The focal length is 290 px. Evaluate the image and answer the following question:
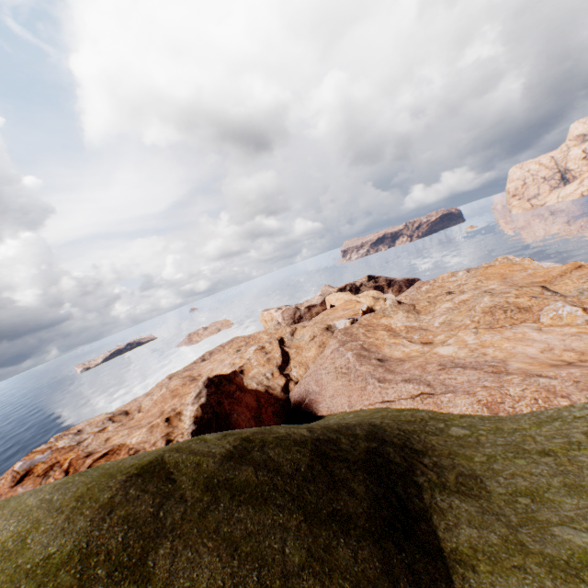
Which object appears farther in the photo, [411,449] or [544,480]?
[411,449]

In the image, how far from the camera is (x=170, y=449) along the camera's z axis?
10.7 metres

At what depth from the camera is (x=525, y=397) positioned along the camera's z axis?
19.2 m

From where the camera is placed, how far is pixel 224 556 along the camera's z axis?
7234mm

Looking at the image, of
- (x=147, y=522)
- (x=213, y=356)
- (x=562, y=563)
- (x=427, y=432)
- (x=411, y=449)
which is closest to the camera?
(x=147, y=522)

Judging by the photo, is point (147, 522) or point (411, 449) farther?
point (411, 449)

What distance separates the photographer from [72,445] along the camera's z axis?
79.6ft

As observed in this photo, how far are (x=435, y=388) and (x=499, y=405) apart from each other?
499 centimetres

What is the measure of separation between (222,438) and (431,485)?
8.49 metres

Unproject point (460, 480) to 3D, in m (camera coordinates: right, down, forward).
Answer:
(6.89, 7.69, 12.15)

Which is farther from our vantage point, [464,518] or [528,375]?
[528,375]

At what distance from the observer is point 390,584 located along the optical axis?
732 cm

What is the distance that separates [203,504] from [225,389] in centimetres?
2043

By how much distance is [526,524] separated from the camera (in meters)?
9.69

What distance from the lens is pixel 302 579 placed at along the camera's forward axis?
278 inches

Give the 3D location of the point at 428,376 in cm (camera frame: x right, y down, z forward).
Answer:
(1194, 729, 2608)

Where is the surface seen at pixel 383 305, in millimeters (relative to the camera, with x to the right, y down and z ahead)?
(15234, 1953, 50000)

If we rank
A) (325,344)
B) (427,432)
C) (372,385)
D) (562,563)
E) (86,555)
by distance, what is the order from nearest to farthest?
(86,555)
(562,563)
(427,432)
(372,385)
(325,344)

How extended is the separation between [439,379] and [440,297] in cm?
2764

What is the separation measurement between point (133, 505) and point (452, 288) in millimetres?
53175

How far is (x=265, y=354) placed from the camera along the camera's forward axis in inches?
2061

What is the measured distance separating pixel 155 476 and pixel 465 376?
76.4ft

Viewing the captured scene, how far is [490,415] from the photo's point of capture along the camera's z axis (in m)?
19.4
